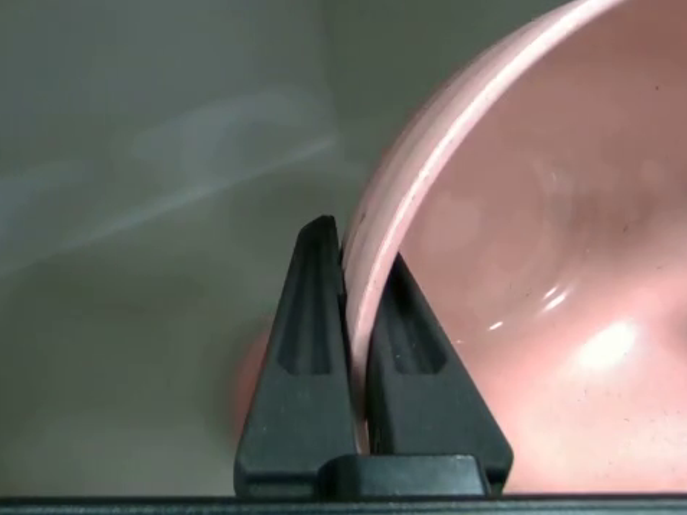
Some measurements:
- Could you estimate how far the surface at column 539, row 153 is from the camera? I need it in millimetres. No need to be exact. Just the number.
= 147
- What's the range from the camera to the surface at column 599, row 173? I need it in millimetres. No need to be exact. Just the number.
= 156
- What's the length of the vector from the surface at column 539, row 153 to the surface at column 599, row 173? I need it in millimetres. No need to be exact. Just the number.
= 24
- Can you tell how far the surface at column 617, row 28 is from the camera? I need it in millimetres. No need to be exact. Just the number.
= 117
- Estimate the real-world distance between the surface at column 615, row 438 and the surface at column 133, row 403. I need it in millimetres. No need to be exact. Just the number.
= 335
- Estimate depth: the surface at column 615, row 438. I need it in millimetres. No need to be exact. Just the number.
= 155
- what depth is the surface at column 133, row 403 at
I need it in millimetres. No need to be exact. Just the number.
= 366
